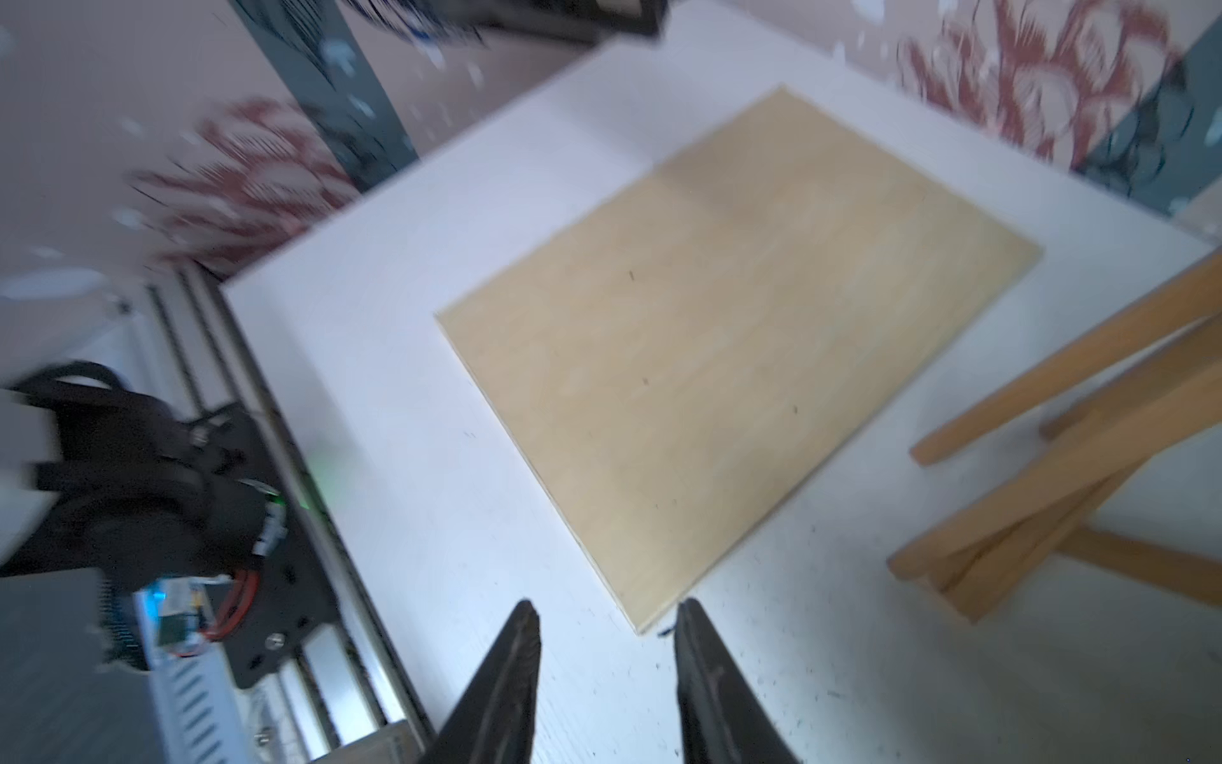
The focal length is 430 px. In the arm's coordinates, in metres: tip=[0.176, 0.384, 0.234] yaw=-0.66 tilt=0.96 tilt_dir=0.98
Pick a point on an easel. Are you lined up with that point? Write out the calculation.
Easel: pixel (977, 552)
Where the gripper would land if lowered vertically: (642, 625)
Offset right in the image: about 0.195 m
Offset up in the image: about 0.035 m
Image right, in the arm's axes = (cos(yaw), sin(yaw)) = (cos(-0.66), sin(-0.66)) = (0.790, -0.613)
Image up, in the arm's axes = (-sin(yaw), cos(yaw)) = (0.613, 0.790)
Move = offset right * image right + offset up * image up = 0.195 * (0.790, -0.613) + 0.035 * (0.613, 0.790) = (0.176, -0.092) m
New position = tip + move = (0.176, 0.384) + (0.176, -0.092) = (0.352, 0.292) m
Distance to move = sqrt(0.176^2 + (-0.092)^2) = 0.199 m
Lined up (within 0.02 m)? 0.199 >= 0.02, so no
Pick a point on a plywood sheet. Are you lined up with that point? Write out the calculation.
Plywood sheet: pixel (689, 346)
Where the gripper would land if lowered vertically: (642, 625)
Offset right in the image: about 0.046 m
Offset up in the image: about 0.192 m
Image right, in the arm's axes = (cos(yaw), sin(yaw)) = (cos(-0.66), sin(-0.66)) = (0.790, -0.613)
Image up, in the arm's axes = (-sin(yaw), cos(yaw)) = (0.613, 0.790)
Move = offset right * image right + offset up * image up = 0.046 * (0.790, -0.613) + 0.192 * (0.613, 0.790) = (0.154, 0.123) m
New position = tip + move = (0.176, 0.384) + (0.154, 0.123) = (0.330, 0.507) m
Distance to move = sqrt(0.154^2 + 0.123^2) = 0.197 m
Lined up (within 0.02 m)? 0.197 >= 0.02, so no
